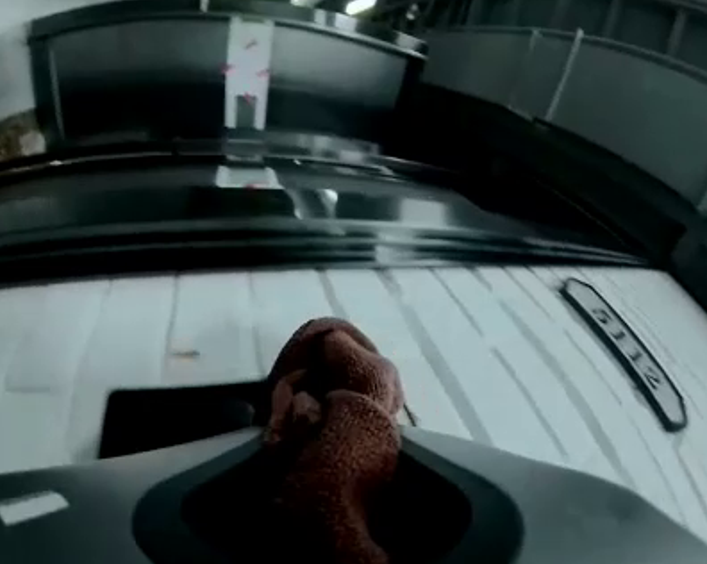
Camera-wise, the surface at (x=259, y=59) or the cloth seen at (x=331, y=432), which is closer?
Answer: the cloth seen at (x=331, y=432)
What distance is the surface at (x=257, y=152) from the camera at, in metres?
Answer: 0.996 metres
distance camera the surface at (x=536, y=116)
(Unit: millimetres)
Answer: 1483 millimetres
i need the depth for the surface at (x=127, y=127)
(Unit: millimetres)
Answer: 1282 millimetres
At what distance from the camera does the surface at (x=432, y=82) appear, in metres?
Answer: 2.314 metres
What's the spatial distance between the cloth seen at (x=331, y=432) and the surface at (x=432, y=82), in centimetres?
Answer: 312.2 centimetres
